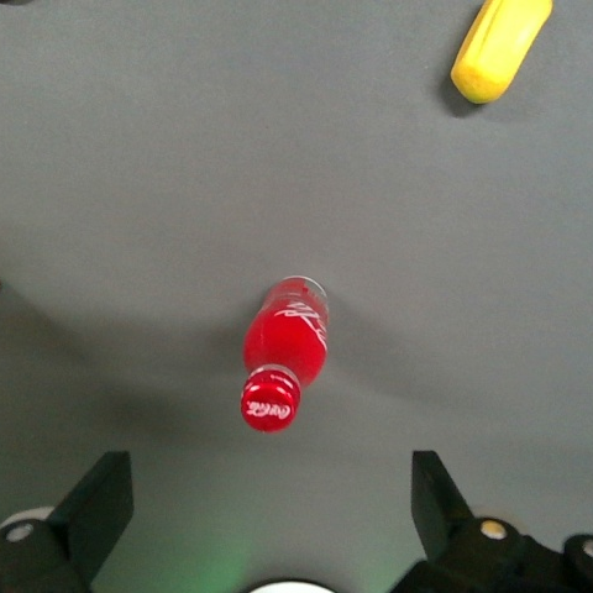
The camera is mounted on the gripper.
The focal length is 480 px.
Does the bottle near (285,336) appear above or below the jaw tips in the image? The bottle near (285,336) appears above the jaw tips in the image.
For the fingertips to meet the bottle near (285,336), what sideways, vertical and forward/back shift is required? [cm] 0.3 centimeters right, 1.5 centimeters up and 12.1 centimeters forward to get there.
